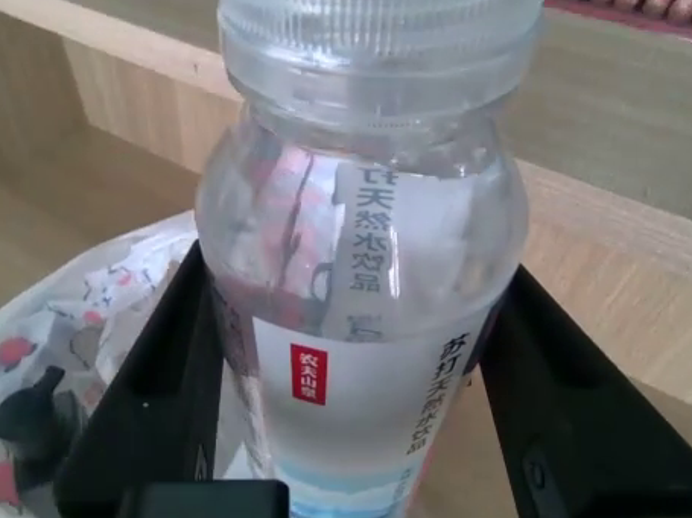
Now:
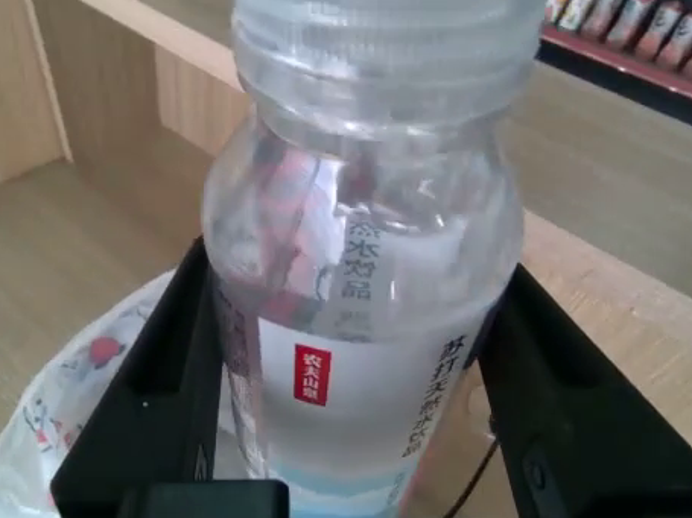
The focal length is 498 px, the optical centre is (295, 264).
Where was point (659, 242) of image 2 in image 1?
[554, 123]
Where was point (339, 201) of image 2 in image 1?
moved
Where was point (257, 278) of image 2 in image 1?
moved
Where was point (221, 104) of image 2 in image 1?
[135, 88]
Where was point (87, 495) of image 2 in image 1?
on the gripper
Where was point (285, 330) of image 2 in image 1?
moved
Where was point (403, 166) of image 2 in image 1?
moved
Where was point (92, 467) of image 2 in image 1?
on the gripper
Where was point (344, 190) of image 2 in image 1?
moved
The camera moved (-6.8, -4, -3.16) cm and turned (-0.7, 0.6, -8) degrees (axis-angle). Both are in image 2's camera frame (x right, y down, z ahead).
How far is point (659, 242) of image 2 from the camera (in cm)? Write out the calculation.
Match in image 1: (554, 123)
Lens distortion: small
Corrected for the turn = (554, 123) rotated by (0.7, -0.6, 8) degrees = (566, 154)
Shift in x = 566 - 659 = -93 px
Pixels from centre = 566 - 295 = 271 px
Depth = (focal length * move right - pixels from centre * move ahead) / shift = (498 * (-6.8) - 271 * (-3.16)) / (-93) = (-3386.4 - (-856.36)) / (-93) = -2530.04 / (-93) = 27.2 cm
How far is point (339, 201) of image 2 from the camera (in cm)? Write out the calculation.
Match in image 1: it moved, so can't triangulate
Depth: about 7.3 cm
